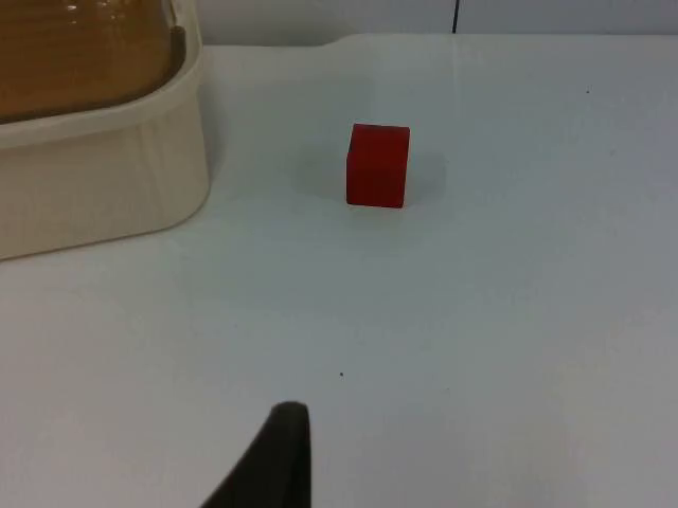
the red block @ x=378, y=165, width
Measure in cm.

The width of the red block @ x=378, y=165 is 4.7cm.

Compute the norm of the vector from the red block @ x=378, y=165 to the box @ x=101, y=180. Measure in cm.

The straight-line distance between the red block @ x=378, y=165 and the box @ x=101, y=180 is 20.8cm.

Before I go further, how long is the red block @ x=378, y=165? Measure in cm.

In real life, the red block @ x=378, y=165 is about 6.6cm long.

